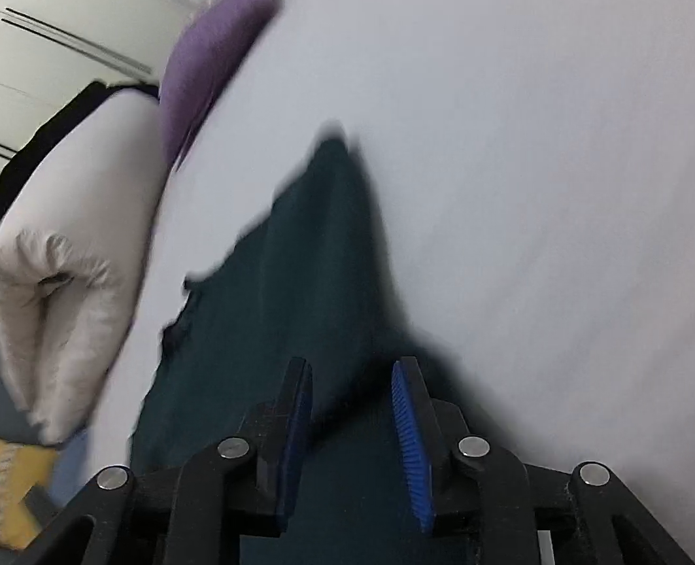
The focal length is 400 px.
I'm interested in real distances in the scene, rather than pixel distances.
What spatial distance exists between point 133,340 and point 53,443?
30.50 inches

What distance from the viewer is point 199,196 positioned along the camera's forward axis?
536mm

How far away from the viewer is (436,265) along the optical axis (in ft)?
0.553

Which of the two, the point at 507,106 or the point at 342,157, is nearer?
the point at 507,106

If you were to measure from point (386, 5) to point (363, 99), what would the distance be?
0.346ft

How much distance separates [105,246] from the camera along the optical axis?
61.7 centimetres

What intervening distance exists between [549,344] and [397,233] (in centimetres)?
9.7

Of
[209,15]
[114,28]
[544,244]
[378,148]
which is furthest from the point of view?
[114,28]

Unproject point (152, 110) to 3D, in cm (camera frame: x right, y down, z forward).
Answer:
(-57.2, -49.9, 100.9)

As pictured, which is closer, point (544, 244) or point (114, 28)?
point (544, 244)

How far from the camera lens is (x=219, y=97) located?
0.697m

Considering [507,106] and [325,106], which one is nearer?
[507,106]

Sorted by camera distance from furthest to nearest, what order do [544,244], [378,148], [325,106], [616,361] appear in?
[325,106], [378,148], [544,244], [616,361]

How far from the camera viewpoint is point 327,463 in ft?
0.527

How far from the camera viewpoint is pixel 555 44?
0.460 ft

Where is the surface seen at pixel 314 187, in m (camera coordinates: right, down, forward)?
(-0.020, -0.058, 0.241)

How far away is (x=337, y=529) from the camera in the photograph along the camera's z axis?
143mm

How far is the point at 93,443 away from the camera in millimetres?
868

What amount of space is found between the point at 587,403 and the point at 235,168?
427 mm

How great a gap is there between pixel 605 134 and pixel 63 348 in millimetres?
1016

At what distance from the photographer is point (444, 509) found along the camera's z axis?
0.064m

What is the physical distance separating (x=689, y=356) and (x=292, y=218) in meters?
0.215

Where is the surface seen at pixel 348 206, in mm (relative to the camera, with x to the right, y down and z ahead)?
(0, -40, 213)
